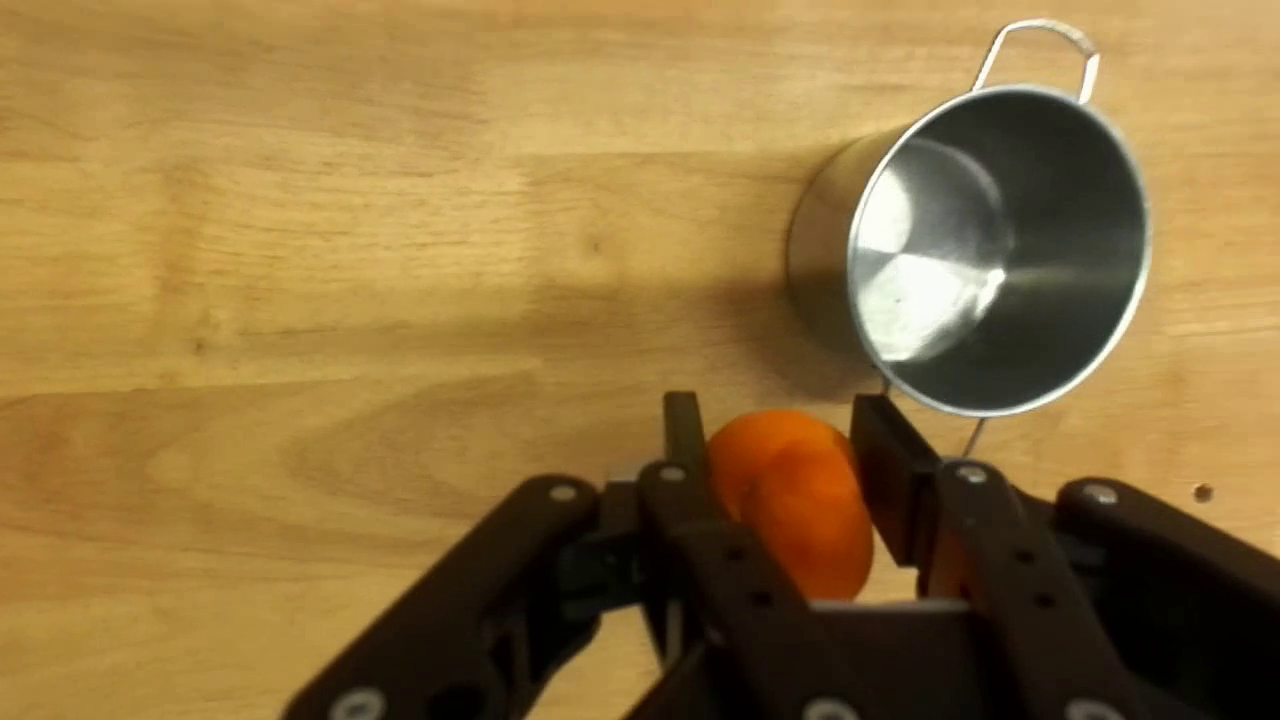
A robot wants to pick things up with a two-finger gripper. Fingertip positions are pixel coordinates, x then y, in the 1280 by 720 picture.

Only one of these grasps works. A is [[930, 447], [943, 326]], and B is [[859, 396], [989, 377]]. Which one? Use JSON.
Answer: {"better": "A", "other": "finger_hits_object"}

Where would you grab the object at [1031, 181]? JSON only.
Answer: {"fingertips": [[988, 204], [1023, 42]]}

